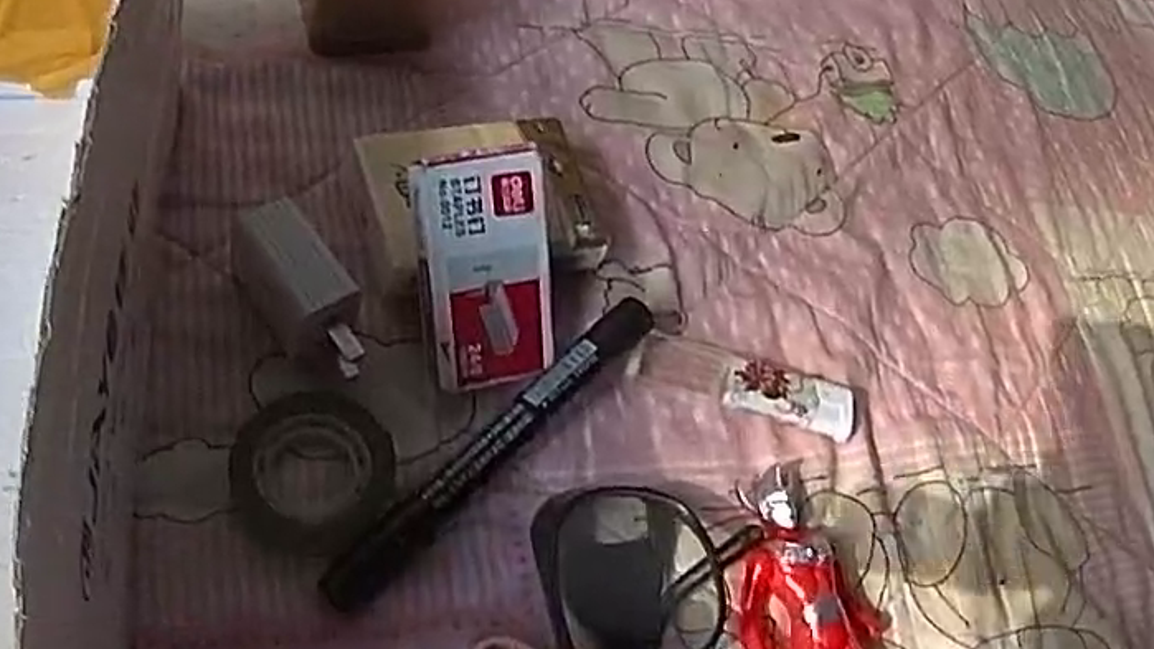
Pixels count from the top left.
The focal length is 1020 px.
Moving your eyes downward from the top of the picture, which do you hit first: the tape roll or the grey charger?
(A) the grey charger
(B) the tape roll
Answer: (A)
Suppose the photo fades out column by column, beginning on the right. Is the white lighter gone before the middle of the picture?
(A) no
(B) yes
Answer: (B)
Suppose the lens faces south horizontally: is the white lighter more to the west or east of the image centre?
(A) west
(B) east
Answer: (A)
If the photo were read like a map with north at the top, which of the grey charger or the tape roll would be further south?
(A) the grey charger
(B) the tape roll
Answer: (B)
